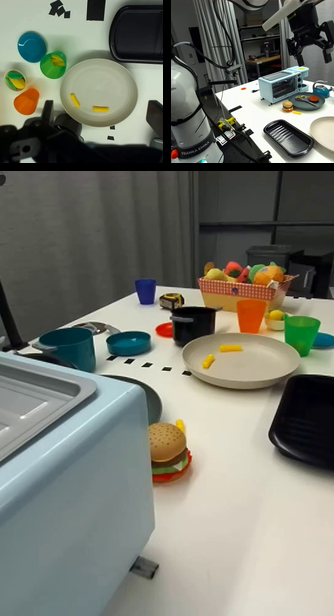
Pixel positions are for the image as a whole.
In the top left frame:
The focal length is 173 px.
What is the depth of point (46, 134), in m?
0.102
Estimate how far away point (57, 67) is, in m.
0.553
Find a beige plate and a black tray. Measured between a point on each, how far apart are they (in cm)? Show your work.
Beige plate: pixel (98, 76), depth: about 56.4 cm
Black tray: pixel (159, 33), depth: about 48.0 cm
Gap across the image: about 19.2 cm
Depth gap = 56.4 - 48.0 = 8.4 cm
Total distance = sqrt(gap across the image^2 + depth gap^2) = sqrt(19.2^2 + 8.4^2) = 21.0 cm
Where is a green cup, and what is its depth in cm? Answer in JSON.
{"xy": [49, 70], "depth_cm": 54.3}
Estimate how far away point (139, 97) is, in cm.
57.4
